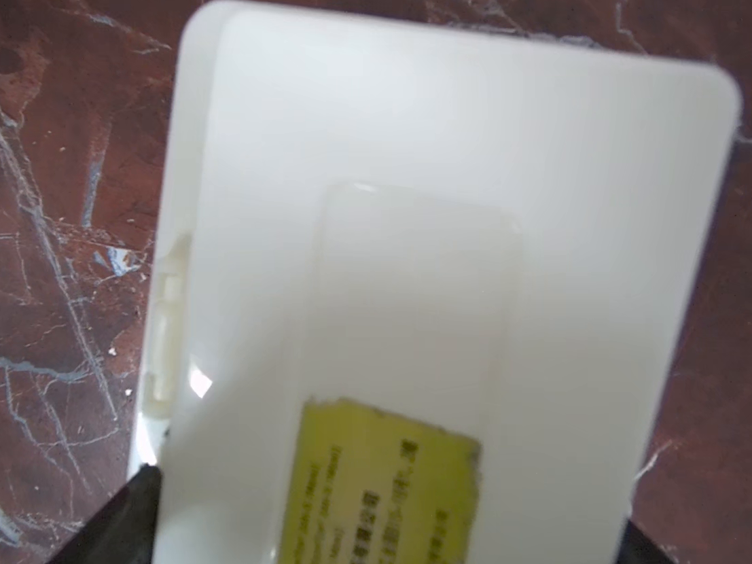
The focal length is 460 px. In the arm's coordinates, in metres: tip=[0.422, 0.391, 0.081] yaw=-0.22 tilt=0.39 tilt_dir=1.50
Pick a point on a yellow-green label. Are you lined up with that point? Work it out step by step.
Yellow-green label: pixel (386, 473)
Where the gripper would land: (378, 490)
Error right in the image ≈ 0.001 m
Error up in the image ≈ 0.018 m
Image right, in the arm's axes = (cos(yaw), sin(yaw)) = (cos(-0.22), sin(-0.22)) = (0.976, -0.218)
Image up, in the arm's axes = (-sin(yaw), cos(yaw)) = (0.218, 0.976)
Move = error right × image right + error up × image up = 0.001 × (0.976, -0.218) + 0.018 × (0.218, 0.976) = (0.005, 0.017) m
Goal = tip + move = (0.422, 0.391) + (0.005, 0.017) = (0.427, 0.408) m
Length of the move = √(0.005² + 0.017²) = 0.018 m
Lined up (within 0.02 m)? 0.018 < 0.02, so yes
